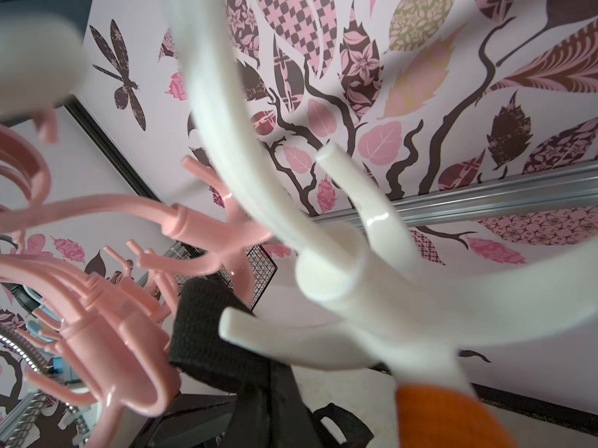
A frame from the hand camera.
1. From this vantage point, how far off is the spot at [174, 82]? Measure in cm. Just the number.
44.4
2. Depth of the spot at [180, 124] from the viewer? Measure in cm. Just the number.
51.0
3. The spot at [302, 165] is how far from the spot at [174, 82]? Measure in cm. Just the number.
28.7
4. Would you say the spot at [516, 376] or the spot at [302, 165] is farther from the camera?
spot at [516, 376]
